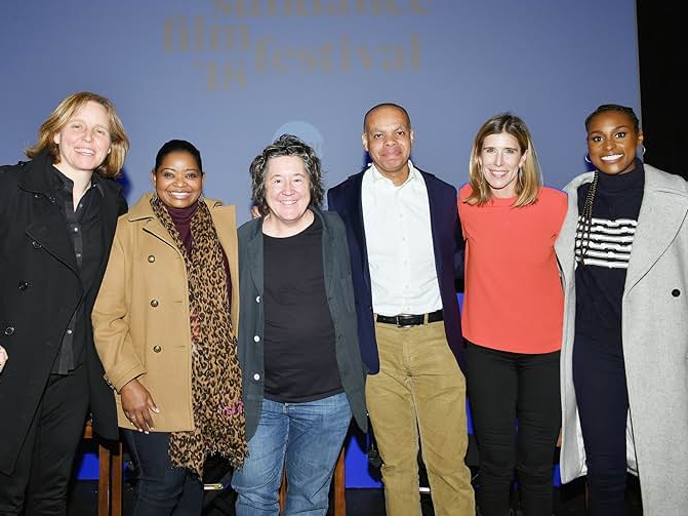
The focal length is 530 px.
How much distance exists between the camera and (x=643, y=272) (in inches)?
86.5

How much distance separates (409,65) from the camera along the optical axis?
12.6 ft

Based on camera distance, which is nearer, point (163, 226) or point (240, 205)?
point (163, 226)

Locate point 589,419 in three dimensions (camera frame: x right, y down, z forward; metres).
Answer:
(1.02, 0.67, 2.26)

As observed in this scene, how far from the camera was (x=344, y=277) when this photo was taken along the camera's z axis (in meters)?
2.08

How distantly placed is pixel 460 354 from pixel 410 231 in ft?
1.90

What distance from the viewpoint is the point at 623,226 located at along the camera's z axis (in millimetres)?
2275

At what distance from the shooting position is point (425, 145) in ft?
12.5

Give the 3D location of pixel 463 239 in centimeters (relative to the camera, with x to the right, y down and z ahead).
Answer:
(57, -9, 255)

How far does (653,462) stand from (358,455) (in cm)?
190

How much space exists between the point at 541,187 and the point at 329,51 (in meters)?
2.09

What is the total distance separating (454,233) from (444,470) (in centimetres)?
105

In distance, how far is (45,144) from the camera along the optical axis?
1.99m

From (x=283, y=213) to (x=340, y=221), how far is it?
1.00 ft

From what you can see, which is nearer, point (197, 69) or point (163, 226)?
point (163, 226)

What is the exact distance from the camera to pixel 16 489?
1.85 metres

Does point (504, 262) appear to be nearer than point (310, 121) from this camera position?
Yes

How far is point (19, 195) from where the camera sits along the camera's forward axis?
6.11 ft

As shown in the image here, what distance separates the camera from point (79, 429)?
6.54 feet

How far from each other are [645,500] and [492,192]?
4.72ft

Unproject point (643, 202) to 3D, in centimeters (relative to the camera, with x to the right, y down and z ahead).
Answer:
(125, -23, 226)
